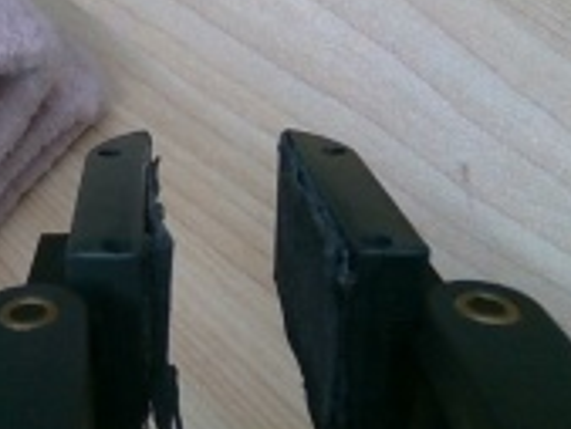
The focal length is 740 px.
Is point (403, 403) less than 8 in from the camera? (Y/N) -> Y
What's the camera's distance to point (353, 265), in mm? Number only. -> 76
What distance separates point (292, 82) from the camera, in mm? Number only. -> 171
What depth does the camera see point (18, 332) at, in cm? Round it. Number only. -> 6
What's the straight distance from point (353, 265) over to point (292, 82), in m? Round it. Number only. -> 0.10
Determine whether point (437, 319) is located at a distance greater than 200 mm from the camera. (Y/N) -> N
